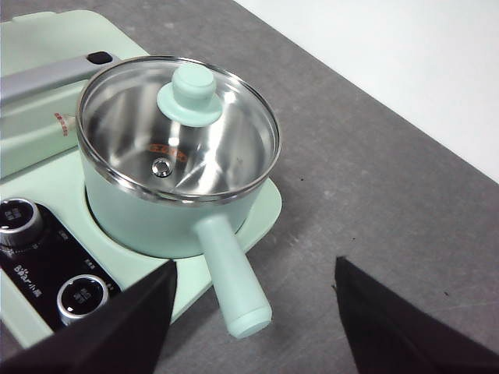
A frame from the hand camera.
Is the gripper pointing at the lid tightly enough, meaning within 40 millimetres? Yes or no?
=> no
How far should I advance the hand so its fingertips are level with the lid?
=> 198 millimetres forward.
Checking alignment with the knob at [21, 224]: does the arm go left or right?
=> From what I can see, left.
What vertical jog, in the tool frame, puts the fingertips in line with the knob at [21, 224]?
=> The gripper should go 50 millimetres down.
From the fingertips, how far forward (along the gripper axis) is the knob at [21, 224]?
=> 133 millimetres in the pointing direction.
